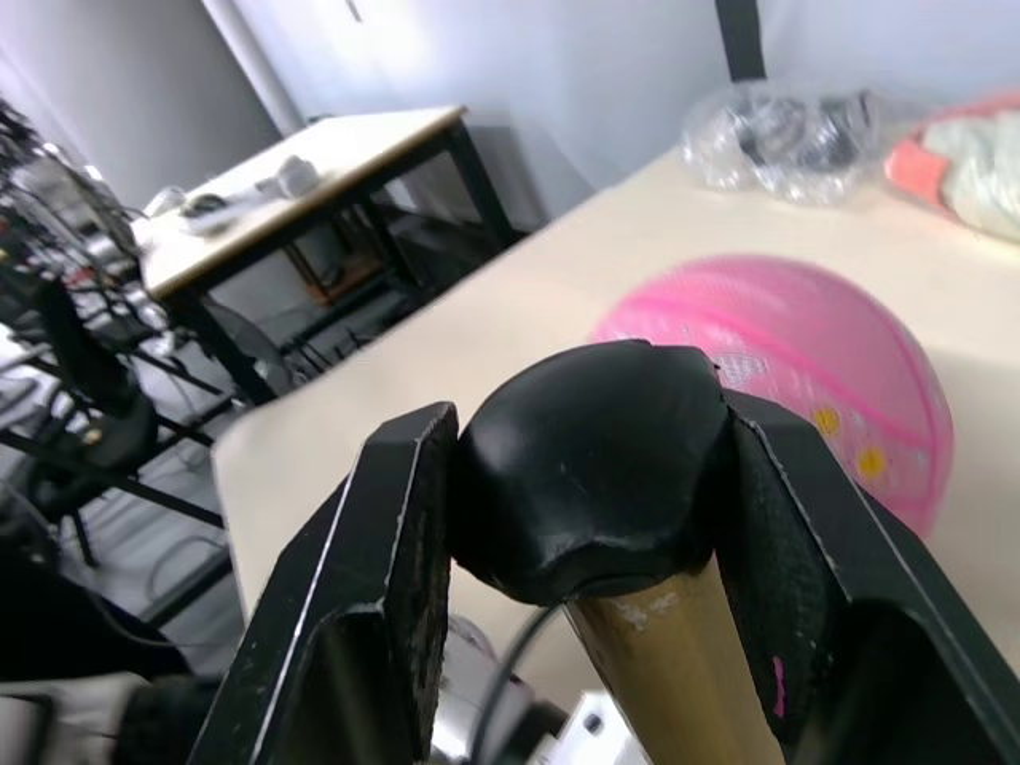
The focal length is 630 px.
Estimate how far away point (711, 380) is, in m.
0.090
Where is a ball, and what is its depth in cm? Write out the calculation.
Location: (794, 335)
Endpoints: (663, 276), (951, 448)
Apparent size = sqrt((951 - 663)**2 + (448 - 276)**2) = 335 px
Real size ~ 13.1 cm
Distance from the camera = focal length * real size / apparent size = 630 * 13.1 / 335 = 24.6 cm
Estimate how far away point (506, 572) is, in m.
0.076
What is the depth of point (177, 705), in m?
0.259
